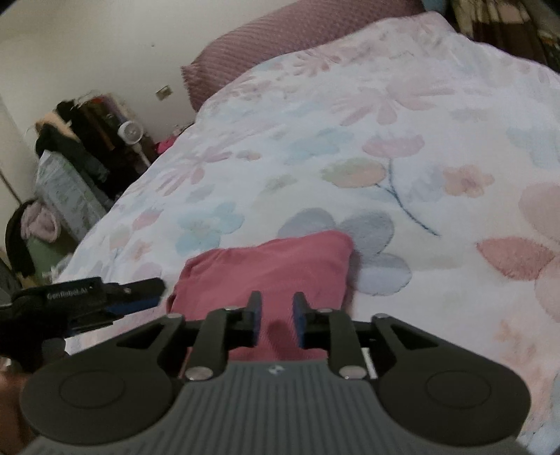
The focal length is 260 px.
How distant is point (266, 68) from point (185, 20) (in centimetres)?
115.4

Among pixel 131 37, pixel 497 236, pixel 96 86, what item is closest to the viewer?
pixel 497 236

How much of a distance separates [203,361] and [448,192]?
1.104ft

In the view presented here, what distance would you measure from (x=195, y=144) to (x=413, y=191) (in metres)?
1.079

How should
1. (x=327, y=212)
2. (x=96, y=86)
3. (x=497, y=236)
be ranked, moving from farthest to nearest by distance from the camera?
(x=96, y=86) → (x=327, y=212) → (x=497, y=236)

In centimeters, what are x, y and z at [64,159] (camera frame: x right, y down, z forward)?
(-174.2, -62.0, 155.1)

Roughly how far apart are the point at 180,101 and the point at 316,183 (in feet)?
8.198

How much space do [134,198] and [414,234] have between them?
1000 mm

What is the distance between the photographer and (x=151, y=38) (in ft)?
5.835

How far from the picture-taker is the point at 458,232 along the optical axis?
23.5 centimetres

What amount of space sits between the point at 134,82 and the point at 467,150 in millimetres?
2959

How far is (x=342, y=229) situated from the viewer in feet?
1.052

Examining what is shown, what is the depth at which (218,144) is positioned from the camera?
0.914 m

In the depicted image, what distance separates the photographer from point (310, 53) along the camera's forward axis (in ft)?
4.249

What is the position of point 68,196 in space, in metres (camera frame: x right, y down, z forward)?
(-1.667, -0.313, 1.593)

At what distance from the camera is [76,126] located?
1.798 metres

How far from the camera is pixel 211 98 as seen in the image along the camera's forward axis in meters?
1.685

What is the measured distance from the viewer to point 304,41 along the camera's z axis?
1.414 m

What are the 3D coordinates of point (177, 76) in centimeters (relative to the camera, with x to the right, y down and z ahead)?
(-97.3, -155.3, 209.7)

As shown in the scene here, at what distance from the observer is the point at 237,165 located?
2.154 feet

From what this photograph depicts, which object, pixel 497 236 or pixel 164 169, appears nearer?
pixel 497 236

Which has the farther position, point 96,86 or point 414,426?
point 96,86
